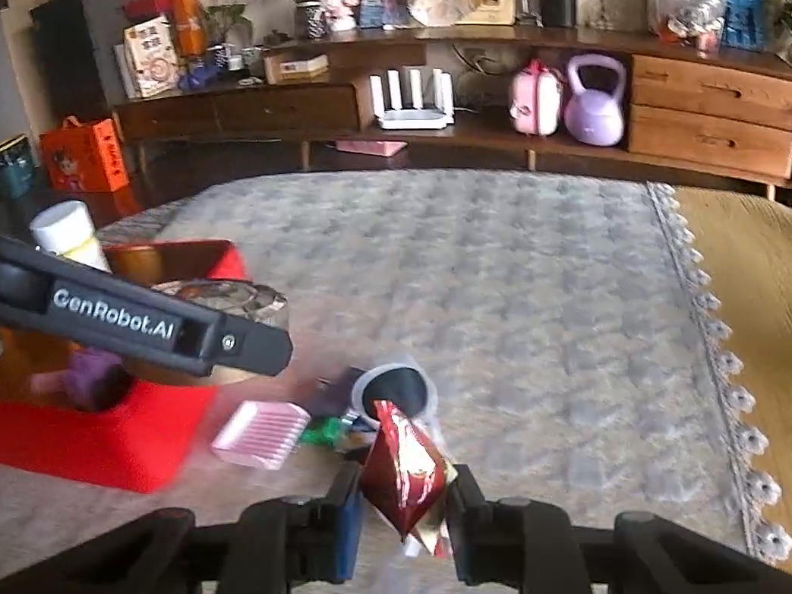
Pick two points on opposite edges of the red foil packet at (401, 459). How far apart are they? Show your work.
Real size ≈ 1.9 cm
Endpoints: (364, 494), (427, 437)
Size in the image = √((427 − 364)² + (494 − 437)²) = 85 px
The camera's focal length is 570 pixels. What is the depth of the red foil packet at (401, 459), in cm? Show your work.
Distance = focal length × real size ÷ size in the image = 570 × 1.9 ÷ 85 = 12.7 cm
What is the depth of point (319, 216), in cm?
54.1
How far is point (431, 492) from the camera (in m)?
0.12
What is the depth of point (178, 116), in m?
1.91
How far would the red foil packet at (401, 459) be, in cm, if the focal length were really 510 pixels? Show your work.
Distance = focal length × real size ÷ size in the image = 510 × 1.9 ÷ 85 = 11.4 cm
